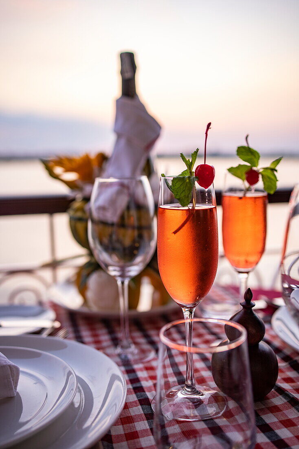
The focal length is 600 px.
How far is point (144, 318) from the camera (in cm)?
86.0
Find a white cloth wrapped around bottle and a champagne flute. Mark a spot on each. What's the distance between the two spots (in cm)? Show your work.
White cloth wrapped around bottle: pixel (126, 154), depth ≈ 86.1 cm
Champagne flute: pixel (187, 266), depth ≈ 61.7 cm
Difference in the image plane ≈ 16.1 cm
Depth difference = 86.1 - 61.7 = 24.4 cm
Straight-line distance = √(difference in the image plane² + depth difference²) = √(16.1² + 24.4²) = 29.2 cm
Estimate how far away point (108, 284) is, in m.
0.852
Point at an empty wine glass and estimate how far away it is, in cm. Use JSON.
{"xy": [123, 243], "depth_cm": 75.3}
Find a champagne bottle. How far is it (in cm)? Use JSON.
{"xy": [132, 92], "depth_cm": 87.7}
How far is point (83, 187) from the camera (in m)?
0.888
